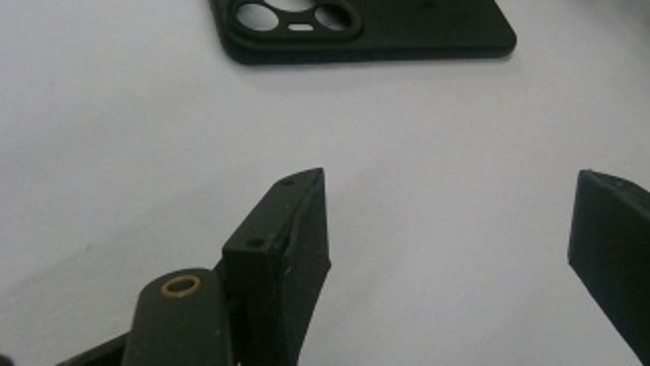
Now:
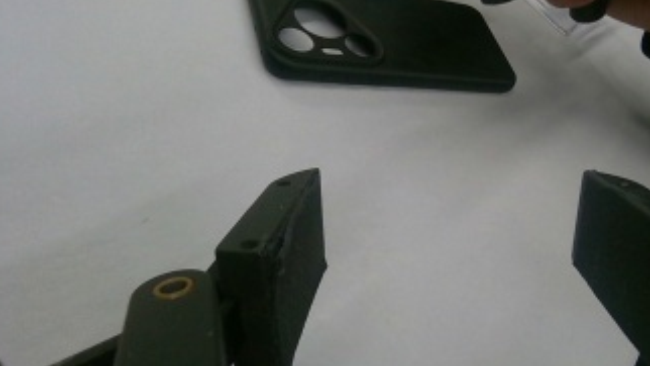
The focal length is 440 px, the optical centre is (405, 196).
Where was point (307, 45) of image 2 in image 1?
[272, 23]
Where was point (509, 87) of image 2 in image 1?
[510, 50]
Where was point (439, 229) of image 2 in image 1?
[436, 224]
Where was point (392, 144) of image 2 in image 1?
[378, 130]
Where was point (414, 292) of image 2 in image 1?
[410, 301]
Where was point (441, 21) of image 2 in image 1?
out of view
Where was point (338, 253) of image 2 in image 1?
hidden
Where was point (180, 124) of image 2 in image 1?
[126, 131]
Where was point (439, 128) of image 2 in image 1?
[431, 105]
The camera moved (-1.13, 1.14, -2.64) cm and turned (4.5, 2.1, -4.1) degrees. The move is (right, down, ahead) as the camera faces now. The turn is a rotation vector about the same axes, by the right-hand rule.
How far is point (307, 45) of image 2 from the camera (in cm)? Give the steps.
Match in image 1: (272, 23)
Lens distortion: small
Corrected for the turn = (272, 23) rotated by (-4.5, -2.1, 4.1) degrees = (270, 51)
Disparity in x = 270 - 307 = -37 px
Pixels from centre = 270 - 405 = -135 px
Depth = (focal length * move right - pixels from centre * move ahead) / disparity = (440 * (-1.13) - (-135) * (-2.64)) / (-37) = (-497.2 - 356.4) / (-37) = -853.6 / (-37) = 23.1 cm
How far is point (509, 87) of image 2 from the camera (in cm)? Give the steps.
Match in image 1: (510, 50)
Lens distortion: small
Corrected for the turn = (510, 50) rotated by (-4.5, -2.1, 4.1) degrees = (500, 95)
Disparity in x = 500 - 509 = -9 px, too small to triangulate
Depth ~ 29.0 cm
